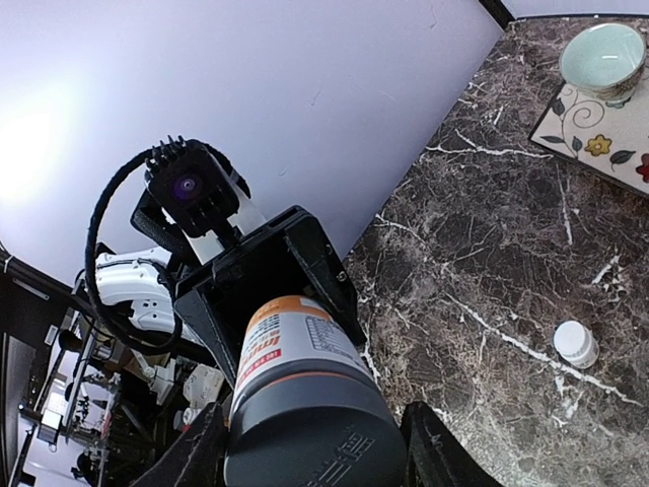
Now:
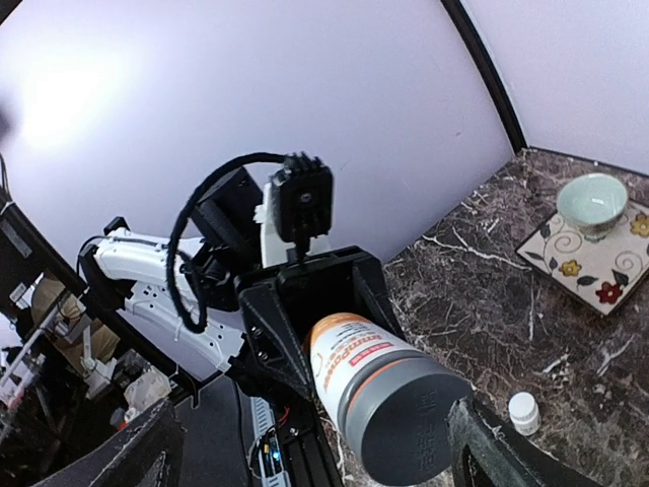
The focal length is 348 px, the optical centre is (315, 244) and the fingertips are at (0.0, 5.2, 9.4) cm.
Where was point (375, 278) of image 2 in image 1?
[309, 243]
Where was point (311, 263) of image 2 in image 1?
[245, 244]
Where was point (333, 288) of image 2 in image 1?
[278, 263]
